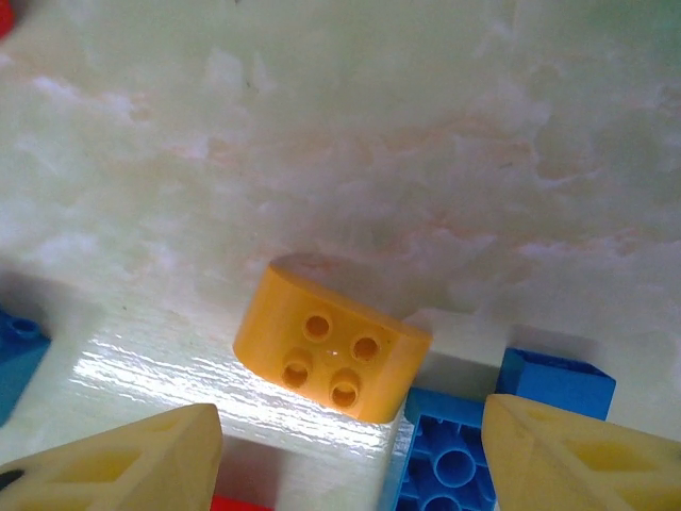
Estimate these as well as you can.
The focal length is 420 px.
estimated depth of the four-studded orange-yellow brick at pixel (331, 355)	129 millimetres.
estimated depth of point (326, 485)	155 millimetres.
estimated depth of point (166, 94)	140 millimetres.
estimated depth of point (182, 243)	146 millimetres.
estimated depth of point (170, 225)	145 millimetres.
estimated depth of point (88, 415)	152 millimetres.
